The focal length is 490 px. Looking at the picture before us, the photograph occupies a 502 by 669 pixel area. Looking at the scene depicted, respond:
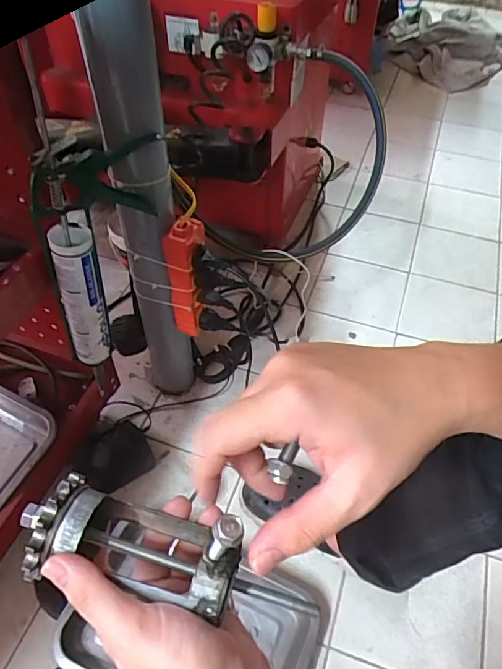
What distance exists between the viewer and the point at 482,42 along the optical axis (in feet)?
7.055

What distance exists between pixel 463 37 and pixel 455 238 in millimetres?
1483

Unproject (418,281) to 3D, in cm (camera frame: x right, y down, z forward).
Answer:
(39.9, -12.8, 117.0)

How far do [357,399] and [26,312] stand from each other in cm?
73.8

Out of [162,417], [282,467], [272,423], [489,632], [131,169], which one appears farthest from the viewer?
[162,417]

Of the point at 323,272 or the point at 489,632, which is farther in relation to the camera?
the point at 323,272

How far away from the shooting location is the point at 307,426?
204 millimetres

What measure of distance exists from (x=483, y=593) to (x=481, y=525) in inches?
15.47

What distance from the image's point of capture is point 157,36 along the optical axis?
3.176 feet

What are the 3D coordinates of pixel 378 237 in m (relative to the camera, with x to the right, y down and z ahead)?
(0.336, -0.256, 1.293)

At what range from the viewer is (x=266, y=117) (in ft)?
3.349

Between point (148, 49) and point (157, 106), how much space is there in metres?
0.057

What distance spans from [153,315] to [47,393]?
0.800ft

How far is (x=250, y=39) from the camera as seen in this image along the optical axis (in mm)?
882

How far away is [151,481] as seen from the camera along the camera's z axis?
834 millimetres

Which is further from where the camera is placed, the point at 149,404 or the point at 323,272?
the point at 323,272

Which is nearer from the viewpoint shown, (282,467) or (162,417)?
(282,467)

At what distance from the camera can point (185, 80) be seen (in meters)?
1.059

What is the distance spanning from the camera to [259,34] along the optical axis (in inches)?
32.89

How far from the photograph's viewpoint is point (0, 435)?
31.21 inches

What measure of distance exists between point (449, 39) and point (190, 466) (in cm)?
227.9

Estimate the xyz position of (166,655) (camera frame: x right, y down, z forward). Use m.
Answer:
(-0.039, 0.150, 0.229)

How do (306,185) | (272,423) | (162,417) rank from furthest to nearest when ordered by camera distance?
(306,185) > (162,417) > (272,423)
